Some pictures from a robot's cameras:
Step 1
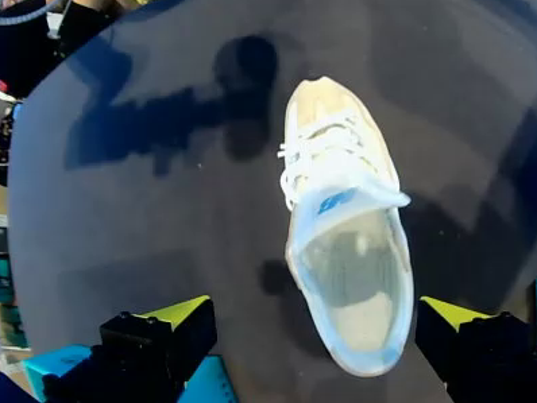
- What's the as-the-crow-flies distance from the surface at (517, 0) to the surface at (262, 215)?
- A string stretched from the surface at (517, 0) to the surface at (262, 215) would measure 0.550m.
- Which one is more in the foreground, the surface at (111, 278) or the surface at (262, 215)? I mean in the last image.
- Measured from the camera, the closer of the surface at (111, 278) and the surface at (262, 215) is the surface at (262, 215).
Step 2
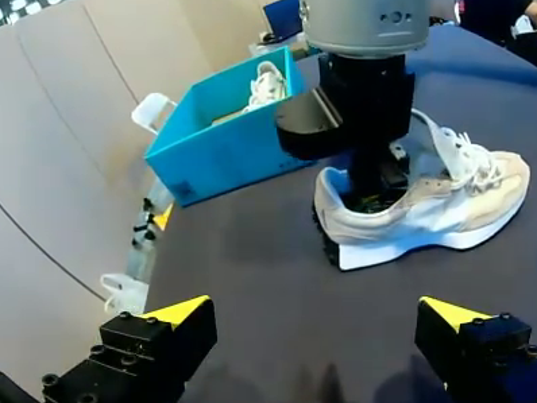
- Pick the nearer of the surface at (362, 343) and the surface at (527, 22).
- Of the surface at (362, 343) and the surface at (527, 22), the camera is closer to the surface at (362, 343).
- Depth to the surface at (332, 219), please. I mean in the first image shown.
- The camera is separated from the surface at (332, 219) by 0.143m.
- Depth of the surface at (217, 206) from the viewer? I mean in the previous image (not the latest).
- Looking through the camera, the surface at (217, 206) is about 0.347m away.
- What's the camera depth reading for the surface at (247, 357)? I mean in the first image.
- The camera sees the surface at (247, 357) at a depth of 0.320m.
